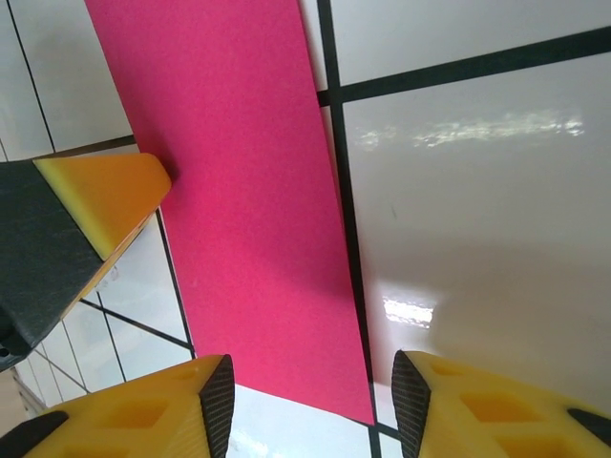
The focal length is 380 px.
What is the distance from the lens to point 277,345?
0.140 meters

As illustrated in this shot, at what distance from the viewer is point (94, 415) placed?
6.4cm

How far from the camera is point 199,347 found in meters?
0.178

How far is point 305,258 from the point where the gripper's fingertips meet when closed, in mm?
36

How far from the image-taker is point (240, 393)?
0.549ft

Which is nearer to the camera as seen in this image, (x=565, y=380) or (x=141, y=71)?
(x=565, y=380)

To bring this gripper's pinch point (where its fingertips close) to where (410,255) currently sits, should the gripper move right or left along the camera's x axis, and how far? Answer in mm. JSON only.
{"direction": "right", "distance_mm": 24}

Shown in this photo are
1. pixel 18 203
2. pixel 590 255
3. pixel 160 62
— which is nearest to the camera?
pixel 590 255

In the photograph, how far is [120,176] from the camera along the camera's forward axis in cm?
12.5

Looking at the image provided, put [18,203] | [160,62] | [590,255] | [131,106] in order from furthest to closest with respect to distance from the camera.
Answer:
[131,106], [160,62], [18,203], [590,255]

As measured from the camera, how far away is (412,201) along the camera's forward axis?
0.296 ft

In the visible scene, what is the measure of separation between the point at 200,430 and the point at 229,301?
8.3 centimetres

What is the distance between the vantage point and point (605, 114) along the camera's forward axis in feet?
0.209

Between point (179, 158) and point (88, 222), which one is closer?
point (88, 222)

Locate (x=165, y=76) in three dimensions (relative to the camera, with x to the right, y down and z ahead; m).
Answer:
(-0.050, -0.056, 0.134)

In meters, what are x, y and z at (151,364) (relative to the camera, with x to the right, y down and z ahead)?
(-0.091, 0.078, 0.222)

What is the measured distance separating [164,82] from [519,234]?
0.124 m

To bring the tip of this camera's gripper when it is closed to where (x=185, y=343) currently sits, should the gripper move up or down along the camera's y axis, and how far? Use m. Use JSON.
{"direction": "down", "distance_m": 0.020}

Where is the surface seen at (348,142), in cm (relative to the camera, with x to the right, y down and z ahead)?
(1.1, -2.3, 9.6)

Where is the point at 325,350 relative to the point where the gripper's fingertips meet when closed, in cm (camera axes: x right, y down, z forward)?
(0.4, 0.4, 3.1)

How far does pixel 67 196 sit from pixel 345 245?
0.274 feet

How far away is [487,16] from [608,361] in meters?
0.071

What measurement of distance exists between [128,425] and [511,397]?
71 mm

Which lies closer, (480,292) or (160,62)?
(480,292)

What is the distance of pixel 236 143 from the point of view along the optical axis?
121 millimetres

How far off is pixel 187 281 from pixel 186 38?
0.096m

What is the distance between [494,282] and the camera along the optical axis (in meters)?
0.084
